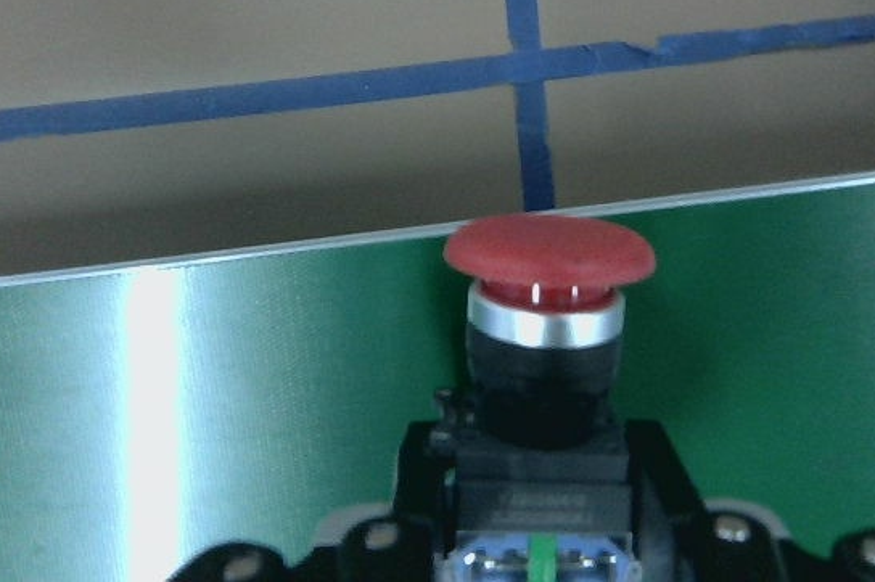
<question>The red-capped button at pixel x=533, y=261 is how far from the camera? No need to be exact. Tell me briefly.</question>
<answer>About 6 inches.</answer>
